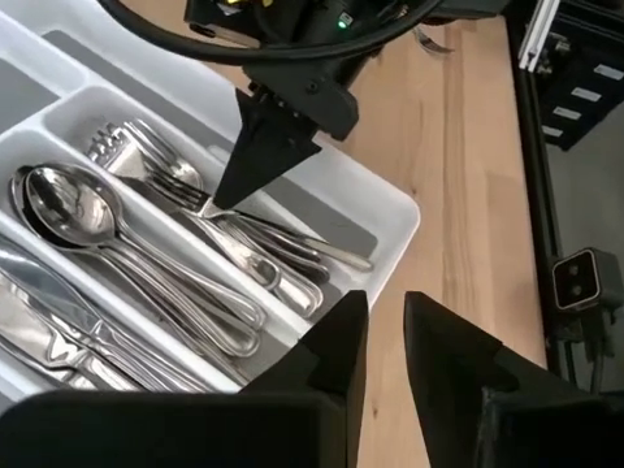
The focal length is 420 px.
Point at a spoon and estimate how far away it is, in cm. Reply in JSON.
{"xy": [77, 206], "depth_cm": 27.2}
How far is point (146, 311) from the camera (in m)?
0.27
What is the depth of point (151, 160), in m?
0.31
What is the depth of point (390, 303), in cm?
33.8
